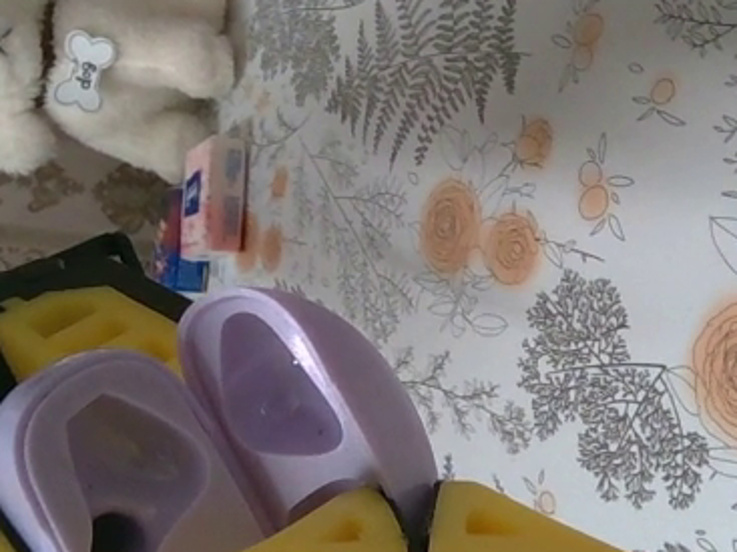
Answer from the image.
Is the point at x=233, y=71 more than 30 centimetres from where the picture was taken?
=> yes
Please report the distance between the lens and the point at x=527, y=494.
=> Maybe 27.5 centimetres.
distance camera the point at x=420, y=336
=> That's 33.8 centimetres.
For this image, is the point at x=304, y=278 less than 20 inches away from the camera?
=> yes
